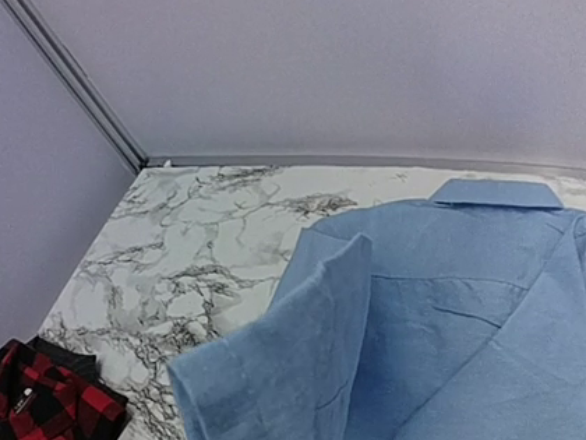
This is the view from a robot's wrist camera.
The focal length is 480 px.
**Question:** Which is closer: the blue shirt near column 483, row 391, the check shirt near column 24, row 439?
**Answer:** the blue shirt

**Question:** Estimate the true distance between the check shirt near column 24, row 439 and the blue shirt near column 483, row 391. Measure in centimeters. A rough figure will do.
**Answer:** roughly 49 cm

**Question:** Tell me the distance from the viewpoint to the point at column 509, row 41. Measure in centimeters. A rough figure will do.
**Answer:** roughly 44 cm

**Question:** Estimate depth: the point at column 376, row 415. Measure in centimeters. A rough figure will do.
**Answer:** roughly 40 cm

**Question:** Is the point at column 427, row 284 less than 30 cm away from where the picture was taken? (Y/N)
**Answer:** N

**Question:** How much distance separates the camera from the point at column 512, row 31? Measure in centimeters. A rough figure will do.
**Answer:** roughly 43 cm

